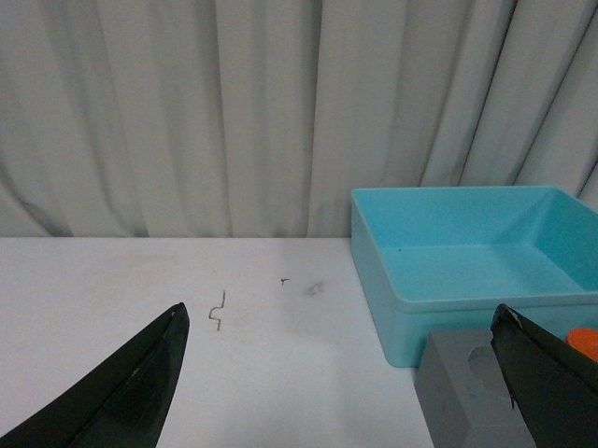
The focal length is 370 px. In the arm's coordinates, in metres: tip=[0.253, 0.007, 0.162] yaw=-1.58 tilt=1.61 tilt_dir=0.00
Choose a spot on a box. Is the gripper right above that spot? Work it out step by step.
Box: pixel (403, 309)
Spot straight below the gripper: below the image
Offset right in the image ≈ 0.093 m
Offset up in the image ≈ 0.190 m
Image right, in the arm's axes = (cos(yaw), sin(yaw)) = (cos(-1.58), sin(-1.58)) = (-0.009, -1.000)
Image up, in the arm's axes = (-sin(yaw), cos(yaw)) = (1.000, -0.009)
Move = offset right × image right + offset up × image up = 0.093 × (-0.009, -1.000) + 0.190 × (1.000, -0.009) = (0.189, -0.095) m
Target = tip + move = (0.253, 0.007) + (0.189, -0.095) = (0.442, -0.088) m
Distance to move = √(0.189² + (-0.095)²) = 0.212 m
Lined up (within 0.02 m)? 0.212 ≥ 0.02, so no
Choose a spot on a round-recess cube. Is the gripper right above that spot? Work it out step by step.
Round-recess cube: pixel (466, 397)
Spot straight below the gripper: below the image
Offset right in the image ≈ 0.124 m
Offset up in the image ≈ 0.108 m
Image right, in the arm's axes = (cos(yaw), sin(yaw)) = (cos(-1.58), sin(-1.58)) = (-0.009, -1.000)
Image up, in the arm's axes = (-sin(yaw), cos(yaw)) = (1.000, -0.009)
Move = offset right × image right + offset up × image up = 0.124 × (-0.009, -1.000) + 0.108 × (1.000, -0.009) = (0.107, -0.125) m
Target = tip + move = (0.253, 0.007) + (0.107, -0.125) = (0.360, -0.118) m
Distance to move = √(0.107² + (-0.125)²) = 0.165 m
Lined up (within 0.02 m)? 0.165 ≥ 0.02, so no
